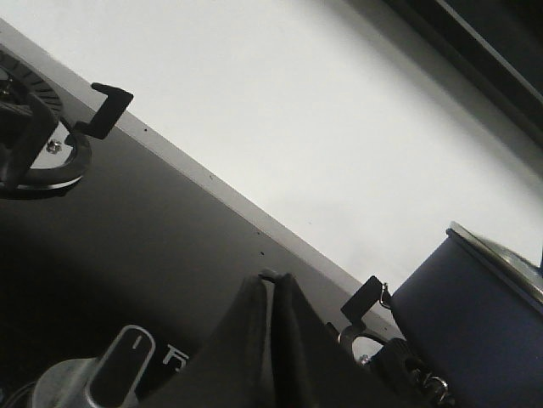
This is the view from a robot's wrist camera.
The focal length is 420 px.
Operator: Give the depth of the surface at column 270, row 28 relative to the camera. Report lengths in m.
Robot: 0.519 meters
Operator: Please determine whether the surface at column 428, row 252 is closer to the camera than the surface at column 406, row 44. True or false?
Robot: false
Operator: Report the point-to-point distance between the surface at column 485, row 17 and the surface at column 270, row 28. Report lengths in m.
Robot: 0.249 meters
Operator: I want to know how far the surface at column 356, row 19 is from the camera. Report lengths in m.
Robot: 0.520 meters
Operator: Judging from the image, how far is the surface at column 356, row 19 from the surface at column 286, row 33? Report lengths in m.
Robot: 0.088 meters
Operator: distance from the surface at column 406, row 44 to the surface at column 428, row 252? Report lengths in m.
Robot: 0.294 meters
